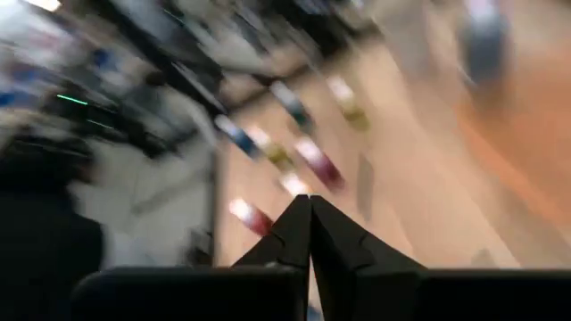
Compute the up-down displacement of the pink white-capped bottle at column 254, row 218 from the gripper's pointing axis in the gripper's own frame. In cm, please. 18 cm down
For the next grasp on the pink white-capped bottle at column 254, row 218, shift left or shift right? left
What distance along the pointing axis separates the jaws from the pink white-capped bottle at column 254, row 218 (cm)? 28 cm
